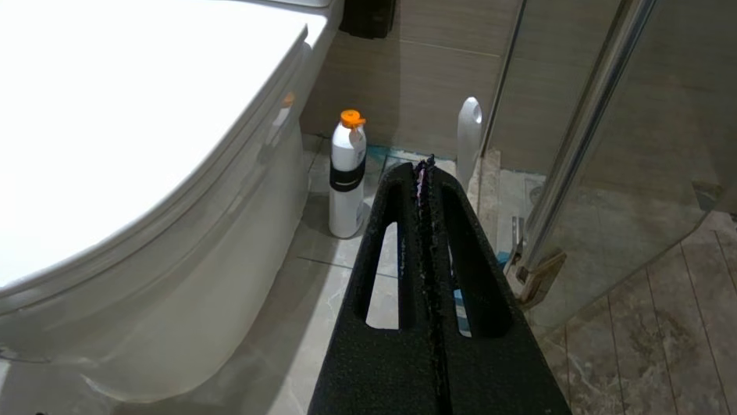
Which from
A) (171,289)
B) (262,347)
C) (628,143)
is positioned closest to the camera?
(628,143)

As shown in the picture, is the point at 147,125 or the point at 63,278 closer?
the point at 63,278

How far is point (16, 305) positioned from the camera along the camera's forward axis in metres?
0.376

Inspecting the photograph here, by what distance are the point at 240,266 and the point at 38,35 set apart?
1.236ft

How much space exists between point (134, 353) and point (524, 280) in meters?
0.461

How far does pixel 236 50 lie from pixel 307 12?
0.177 meters

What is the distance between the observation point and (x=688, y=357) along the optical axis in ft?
2.574

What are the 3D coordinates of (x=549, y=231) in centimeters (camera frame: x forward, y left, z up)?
(47.3, -16.8, -2.3)

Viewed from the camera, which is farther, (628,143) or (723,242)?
(723,242)

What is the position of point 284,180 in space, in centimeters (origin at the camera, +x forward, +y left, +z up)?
(83.1, 14.0, 4.4)

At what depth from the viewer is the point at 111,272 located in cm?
41.2

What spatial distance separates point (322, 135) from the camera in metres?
1.124

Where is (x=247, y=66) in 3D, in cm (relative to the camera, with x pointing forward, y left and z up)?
(55.6, 13.4, 15.6)

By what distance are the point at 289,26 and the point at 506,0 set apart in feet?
1.407

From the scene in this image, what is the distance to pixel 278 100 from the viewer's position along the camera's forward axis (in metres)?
0.566

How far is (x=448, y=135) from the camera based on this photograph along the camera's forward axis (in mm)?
1064

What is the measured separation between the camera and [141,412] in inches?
27.57

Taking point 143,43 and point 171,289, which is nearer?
point 171,289

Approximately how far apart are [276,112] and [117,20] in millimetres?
244

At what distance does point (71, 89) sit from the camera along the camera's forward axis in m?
0.516

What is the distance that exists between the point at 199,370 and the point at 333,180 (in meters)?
0.352

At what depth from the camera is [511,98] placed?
3.058ft

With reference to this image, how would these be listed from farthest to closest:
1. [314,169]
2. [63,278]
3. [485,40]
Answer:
[314,169] → [485,40] → [63,278]
